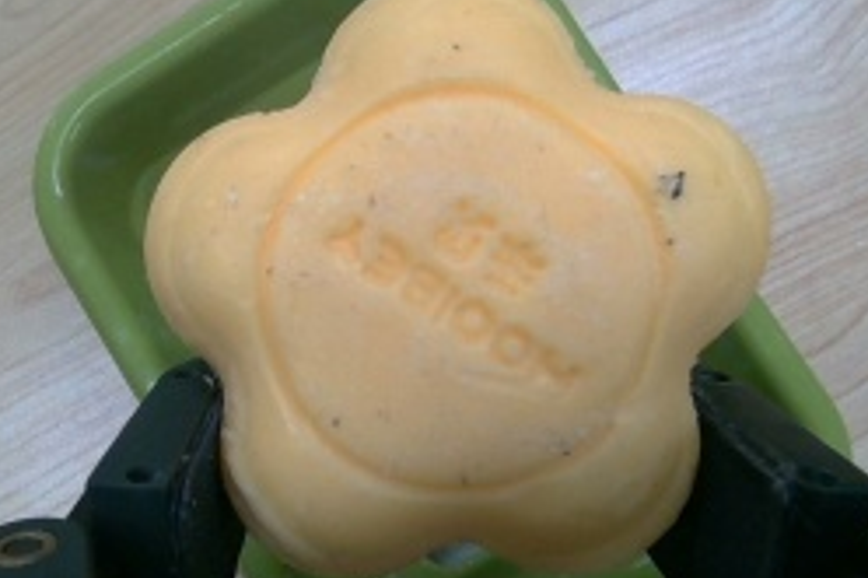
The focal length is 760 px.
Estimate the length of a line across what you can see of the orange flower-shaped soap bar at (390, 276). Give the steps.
Physical size ≈ 5.9 cm
Opposite edges: (152, 276), (757, 276)
Size in pixels = 757 − 152 = 605 px
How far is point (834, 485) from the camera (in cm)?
6.9
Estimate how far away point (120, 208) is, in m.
0.13
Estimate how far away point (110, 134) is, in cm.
12.1
